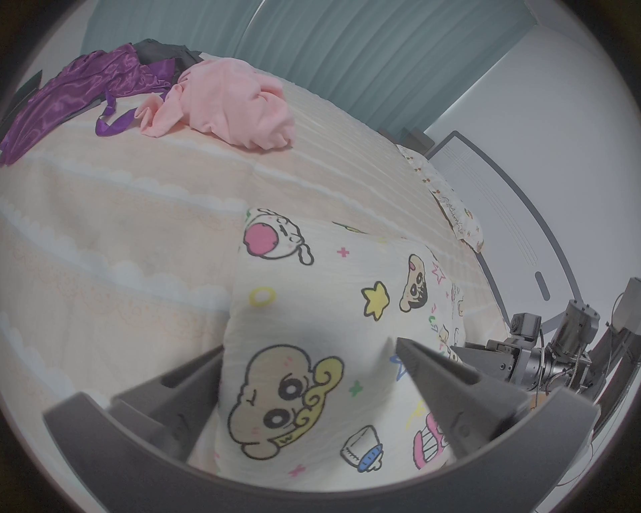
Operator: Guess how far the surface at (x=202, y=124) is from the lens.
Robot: It's roughly 150 millimeters from the lens.
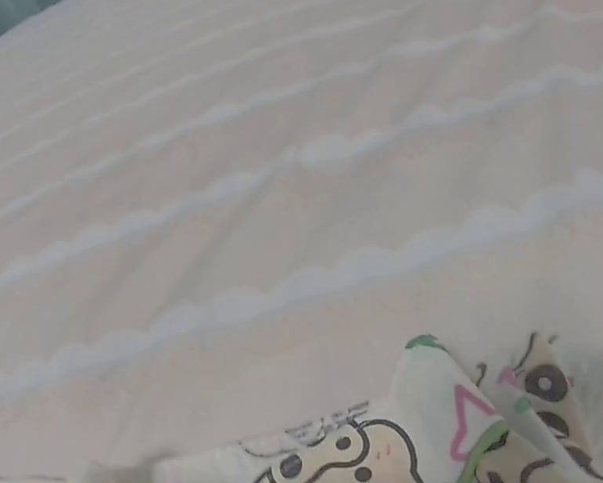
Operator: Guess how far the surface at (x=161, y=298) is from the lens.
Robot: It's roughly 176 millimeters from the lens.
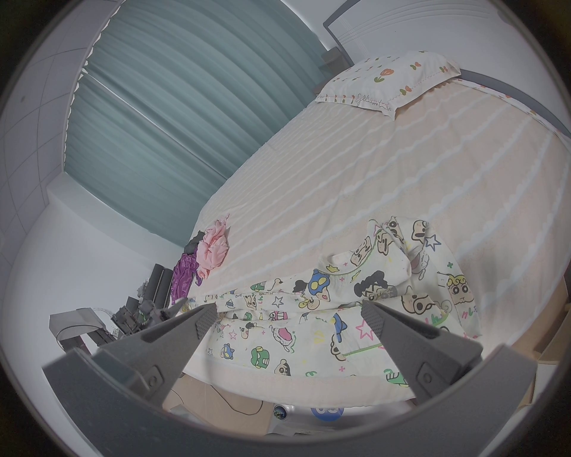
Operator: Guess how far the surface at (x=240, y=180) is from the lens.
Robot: It's roughly 1060 millimeters from the lens.
